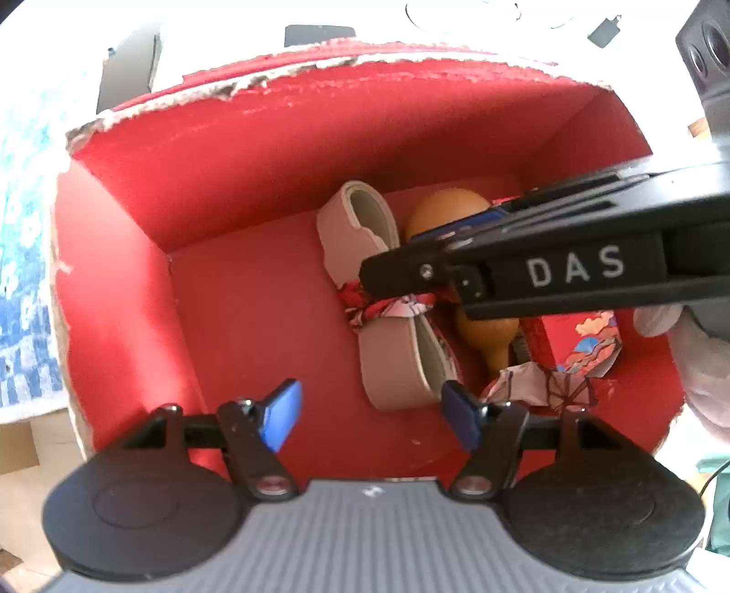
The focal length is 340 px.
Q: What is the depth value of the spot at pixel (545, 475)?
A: I'd say 5.9 cm.
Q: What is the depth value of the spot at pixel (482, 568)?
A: I'd say 3.8 cm.
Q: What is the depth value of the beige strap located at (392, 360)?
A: I'd say 18.3 cm.
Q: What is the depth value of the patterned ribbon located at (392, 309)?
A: I'd say 18.0 cm.
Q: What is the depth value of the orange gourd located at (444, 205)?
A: I'd say 19.7 cm.
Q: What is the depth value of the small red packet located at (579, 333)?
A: I'd say 19.5 cm.
